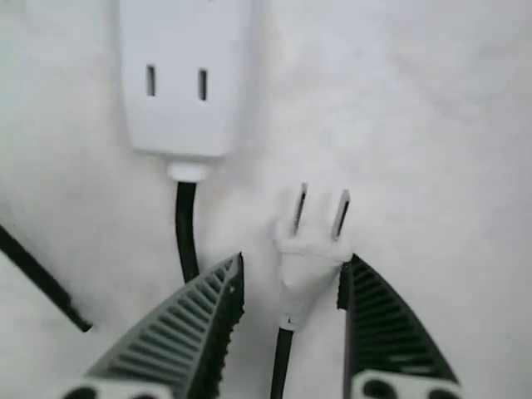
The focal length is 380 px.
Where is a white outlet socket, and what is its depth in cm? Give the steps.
Position in the image: (184, 75)
Edges: (121, 79), (245, 79)
Size in the image = 245 - 121 = 124 px
Real size ≈ 3.5 cm
Distance from the camera = focal length · real size / size in the image = 380 · 3.5 / 124 = 10.7 cm
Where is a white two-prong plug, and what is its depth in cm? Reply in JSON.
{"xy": [312, 241], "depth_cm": 12.5}
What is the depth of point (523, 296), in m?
0.135
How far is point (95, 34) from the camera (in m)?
0.105
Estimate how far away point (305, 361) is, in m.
0.153
